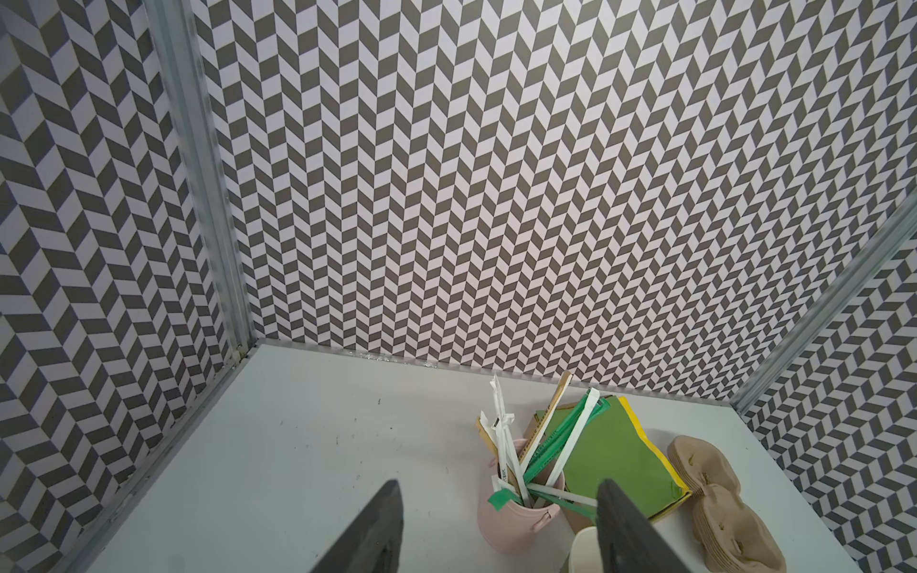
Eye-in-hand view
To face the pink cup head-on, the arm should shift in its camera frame down.
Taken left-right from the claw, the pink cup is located 0.030 meters right.
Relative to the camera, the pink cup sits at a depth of 0.404 meters.
